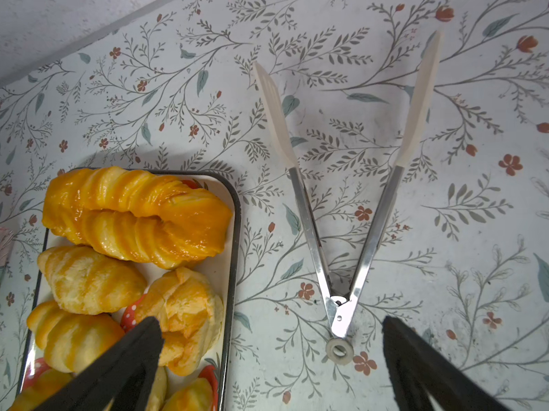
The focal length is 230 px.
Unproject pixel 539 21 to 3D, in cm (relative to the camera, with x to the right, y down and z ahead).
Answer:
(24.0, -15.5, 20.8)

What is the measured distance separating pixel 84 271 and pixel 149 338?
0.733ft

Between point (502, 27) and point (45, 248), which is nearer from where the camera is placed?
point (502, 27)

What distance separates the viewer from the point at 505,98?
208 millimetres

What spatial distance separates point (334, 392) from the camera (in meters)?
0.216

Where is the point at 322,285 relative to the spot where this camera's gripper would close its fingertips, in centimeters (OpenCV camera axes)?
(4.2, 1.6, 10.7)

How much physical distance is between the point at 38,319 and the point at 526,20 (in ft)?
1.892

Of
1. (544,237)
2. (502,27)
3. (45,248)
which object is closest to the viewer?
(544,237)

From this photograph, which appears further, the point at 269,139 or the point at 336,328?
the point at 269,139

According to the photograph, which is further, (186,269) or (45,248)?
(45,248)

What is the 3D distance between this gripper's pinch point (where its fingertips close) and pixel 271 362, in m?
0.167

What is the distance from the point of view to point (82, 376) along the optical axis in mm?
66

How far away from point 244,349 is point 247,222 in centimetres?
12.3

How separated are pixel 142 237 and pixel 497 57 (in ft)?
1.227

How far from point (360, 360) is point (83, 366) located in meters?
0.281

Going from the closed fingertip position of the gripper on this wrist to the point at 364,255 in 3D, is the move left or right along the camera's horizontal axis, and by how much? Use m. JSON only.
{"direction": "right", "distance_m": 0.079}

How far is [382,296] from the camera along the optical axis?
0.215m

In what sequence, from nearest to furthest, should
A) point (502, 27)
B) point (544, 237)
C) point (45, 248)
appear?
point (544, 237) < point (502, 27) < point (45, 248)

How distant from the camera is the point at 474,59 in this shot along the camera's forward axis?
21.7 cm

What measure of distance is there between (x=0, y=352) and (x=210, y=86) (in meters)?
0.443

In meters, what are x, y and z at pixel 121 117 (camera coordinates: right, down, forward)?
(-0.210, -0.113, 0.311)

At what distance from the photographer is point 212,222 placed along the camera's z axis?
0.221 m

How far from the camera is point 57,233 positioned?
26.9 cm

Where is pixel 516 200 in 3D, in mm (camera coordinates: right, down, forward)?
(206, -4, 198)

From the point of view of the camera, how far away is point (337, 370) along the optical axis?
0.217 m

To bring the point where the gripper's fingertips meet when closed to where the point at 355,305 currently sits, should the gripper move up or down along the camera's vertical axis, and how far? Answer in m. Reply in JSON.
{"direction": "down", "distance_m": 0.031}

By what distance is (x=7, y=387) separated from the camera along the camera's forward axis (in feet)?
1.006
